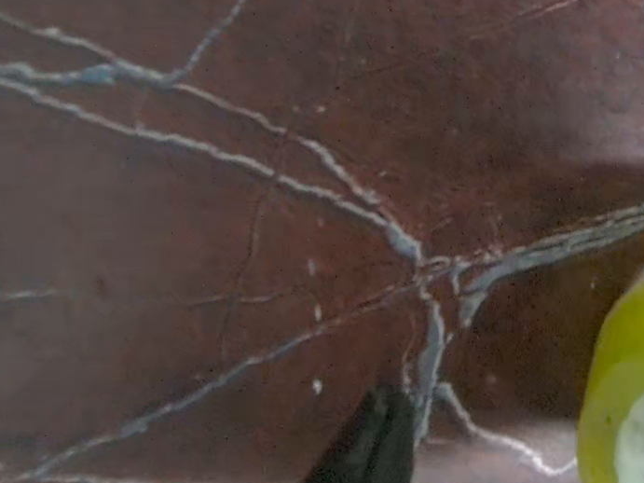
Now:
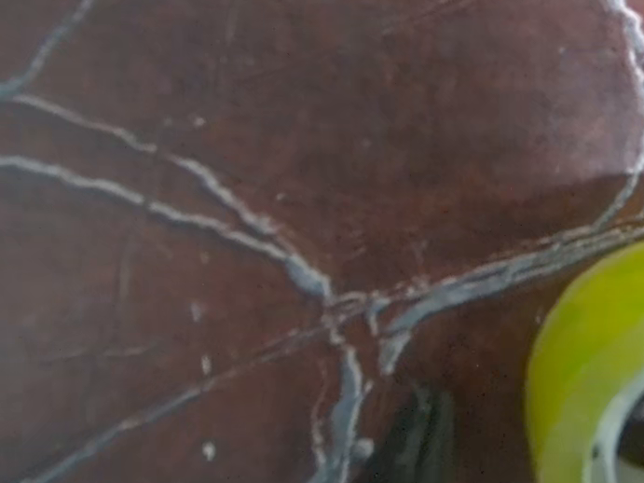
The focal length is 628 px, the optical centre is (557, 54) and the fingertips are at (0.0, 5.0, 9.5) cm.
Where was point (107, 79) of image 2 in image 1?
[249, 73]
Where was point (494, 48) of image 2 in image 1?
[562, 53]
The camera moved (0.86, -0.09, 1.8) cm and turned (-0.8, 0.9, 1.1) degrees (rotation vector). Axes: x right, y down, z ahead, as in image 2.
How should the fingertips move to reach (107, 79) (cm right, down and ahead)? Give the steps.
Match in image 1: (249, 73)
Lens distortion: small
Without the rotation = (249, 73) rotated by (0.8, -0.9, -1.1) degrees = (237, 70)
Parallax in x = 237 - 107 = 130 px
Pixels from centre = 237 - 557 = -320 px
Depth = (focal length · move right - pixels from centre · move ahead) / parallax = (628 · 0.86 - (-320) · 1.8) / 130 = (540.08 - (-576)) / 130 = 1116.08 / 130 = 8.6 cm
Right of the camera = (x - centre x) · depth / focal length = (107 - 557) · 8.6 / 628 = -6.2 cm
Down from the camera = (y - centre y) · depth / focal length = (79 - 54) · 8.6 / 628 = 0.3 cm
From the fingertips = (right, down, depth) - fingertips = (-6.2, 0.3, 8.6) - (0.0, 5.0, 9.5) = (-6.2, -4.7, -0.9) cm
Between the fingers? no
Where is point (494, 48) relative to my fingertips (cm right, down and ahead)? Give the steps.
Match in image 1: (562, 53)
Lens distortion: small
Without the rotation = (562, 53) rotated by (0.8, -0.9, -1.1) degrees = (552, 44)
Parallax in x = 552 - 494 = 58 px
Pixels from centre = 552 - 557 = -5 px
Depth = (focal length · move right - pixels from centre · move ahead) / parallax = (628 · 0.86 - (-5) · 1.8) / 58 = (540.08 - (-9)) / 58 = 549.08 / 58 = 9.5 cm
Right of the camera = (x - centre x) · depth / focal length = (494 - 557) · 9.5 / 628 = -1.0 cm
Down from the camera = (y - centre y) · depth / focal length = (48 - 54) · 9.5 / 628 = -0.1 cm
From the fingertips = (right, down, depth) - fingertips = (-1.0, -0.1, 9.5) - (0.0, 5.0, 9.5) = (-1.0, -5.1, 0.0) cm
Between the fingers? no
